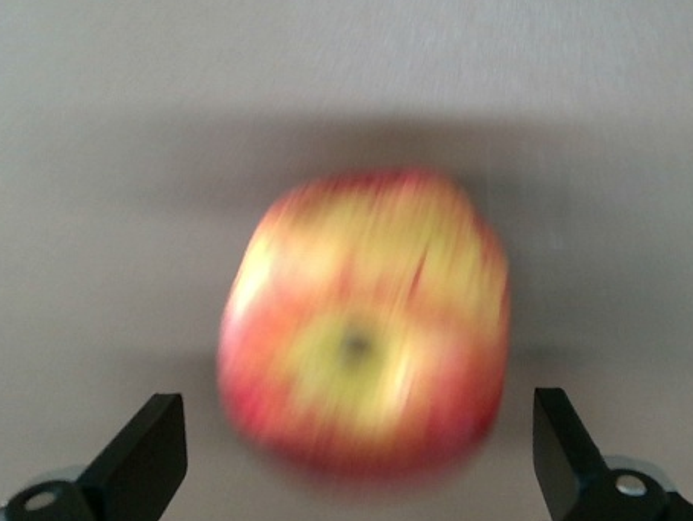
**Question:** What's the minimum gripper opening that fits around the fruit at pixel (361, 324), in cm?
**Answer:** Somewhere near 6.3 centimetres.

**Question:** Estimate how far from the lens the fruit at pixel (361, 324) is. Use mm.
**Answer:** Looks like 122 millimetres.

